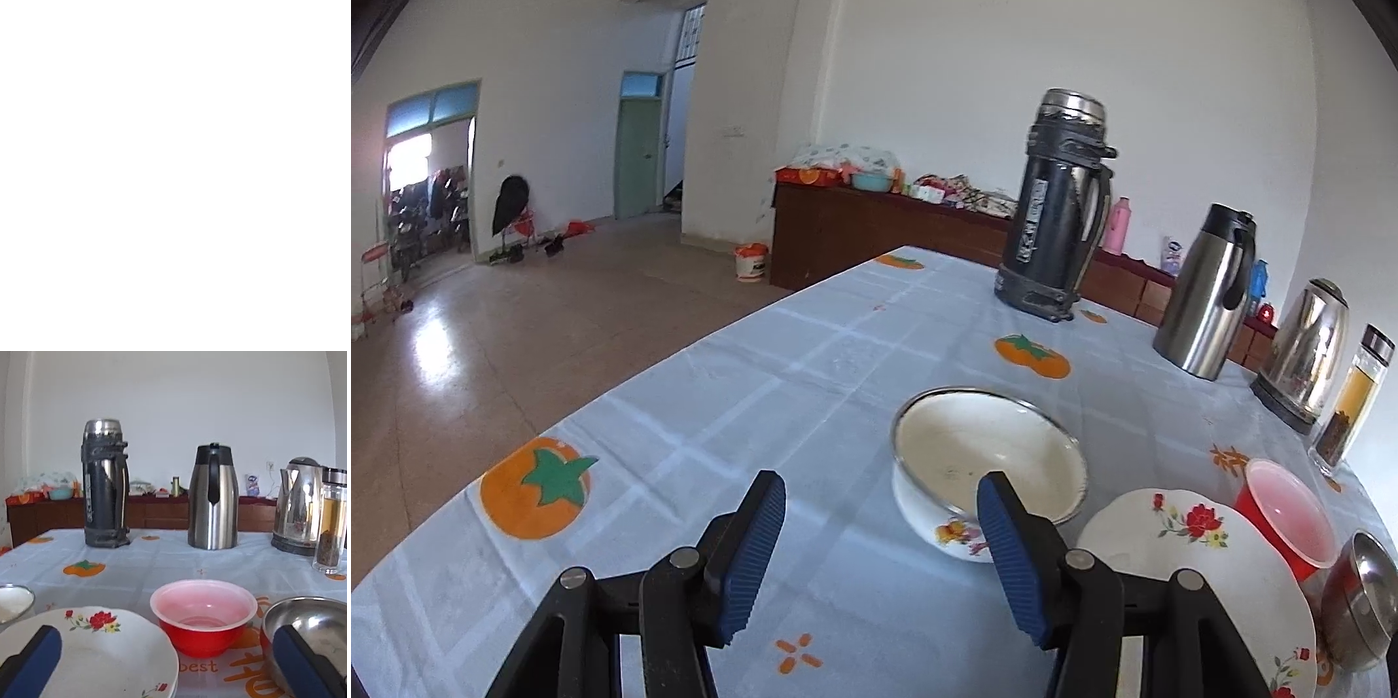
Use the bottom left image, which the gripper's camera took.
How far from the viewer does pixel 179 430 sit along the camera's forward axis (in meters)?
2.581

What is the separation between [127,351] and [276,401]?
1711 mm

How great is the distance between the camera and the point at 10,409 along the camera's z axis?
262.5cm

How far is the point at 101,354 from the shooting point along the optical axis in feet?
8.157

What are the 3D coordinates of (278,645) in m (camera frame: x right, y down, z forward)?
(0.042, 0.047, 0.089)

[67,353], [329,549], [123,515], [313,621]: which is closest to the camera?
[313,621]

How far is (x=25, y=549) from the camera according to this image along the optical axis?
0.637 metres

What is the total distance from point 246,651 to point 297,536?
44.6 centimetres

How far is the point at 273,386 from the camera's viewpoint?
238.4 centimetres

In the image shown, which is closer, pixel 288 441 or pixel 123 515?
pixel 123 515

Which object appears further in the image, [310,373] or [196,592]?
[310,373]

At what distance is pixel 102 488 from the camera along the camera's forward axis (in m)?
0.625

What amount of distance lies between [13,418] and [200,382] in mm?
2273

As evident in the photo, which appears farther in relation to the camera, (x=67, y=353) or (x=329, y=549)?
(x=67, y=353)

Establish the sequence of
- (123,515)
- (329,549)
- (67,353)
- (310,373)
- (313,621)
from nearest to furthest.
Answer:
(313,621), (329,549), (123,515), (310,373), (67,353)

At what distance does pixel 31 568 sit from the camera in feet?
1.625

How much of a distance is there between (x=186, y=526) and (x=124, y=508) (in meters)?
1.726

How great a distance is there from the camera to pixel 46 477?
2.618 meters

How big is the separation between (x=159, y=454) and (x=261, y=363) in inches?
61.22

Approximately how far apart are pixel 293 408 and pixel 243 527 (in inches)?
57.34

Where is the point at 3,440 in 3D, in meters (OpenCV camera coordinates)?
(-2.152, -1.144, 2.714)

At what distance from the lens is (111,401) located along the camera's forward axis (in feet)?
8.478

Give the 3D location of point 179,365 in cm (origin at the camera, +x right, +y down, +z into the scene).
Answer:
(7.9, -172.5, 244.9)
